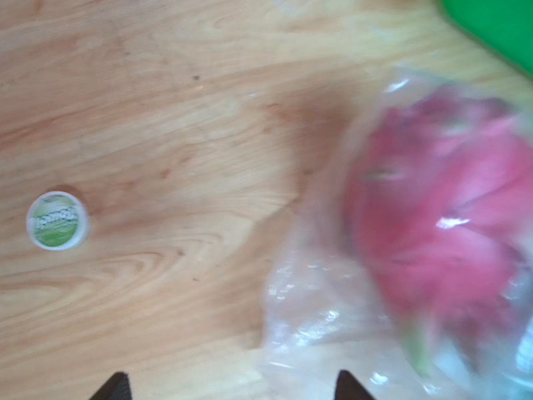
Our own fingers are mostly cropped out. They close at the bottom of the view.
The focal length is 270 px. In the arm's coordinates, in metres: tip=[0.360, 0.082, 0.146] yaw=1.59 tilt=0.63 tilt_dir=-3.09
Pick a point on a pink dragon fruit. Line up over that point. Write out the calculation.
Pink dragon fruit: at (449, 196)
Where the gripper would land: (232, 324)
Error right in the picture ~ 0.102 m
Error up in the picture ~ 0.070 m
Picture right, in the arm's axes = (cos(yaw), sin(yaw)) = (cos(1.59), sin(1.59)) = (-0.019, 1.000)
Picture up, in the arm's axes = (-sin(yaw), cos(yaw)) = (-1.000, -0.019)
Move = error right * picture right + error up * picture up = 0.102 * (-0.019, 1.000) + 0.070 * (-1.000, -0.019) = (-0.072, 0.101) m
Target = tip + move = (0.360, 0.082) + (-0.072, 0.101) = (0.288, 0.183) m
Length of the move = sqrt((-0.072)**2 + 0.101**2) = 0.124 m
Already lined up (within 0.02 m)? 0.124 >= 0.02, so no
